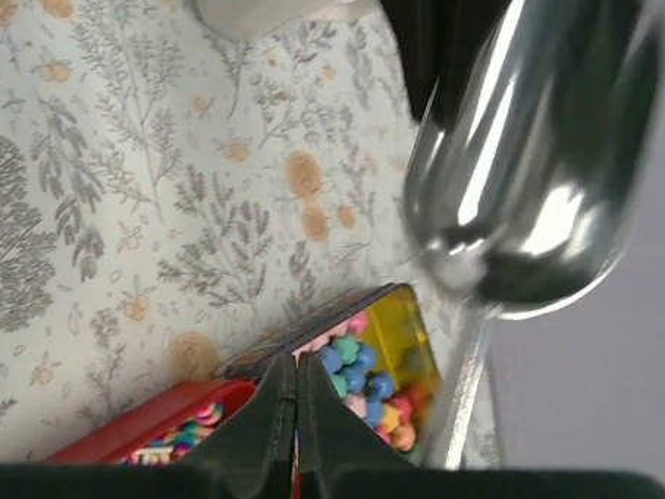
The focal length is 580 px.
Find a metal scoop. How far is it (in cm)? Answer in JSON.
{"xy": [523, 182], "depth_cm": 14.6}
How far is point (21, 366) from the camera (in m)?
0.300
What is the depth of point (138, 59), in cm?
37.1
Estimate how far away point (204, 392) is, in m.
0.319
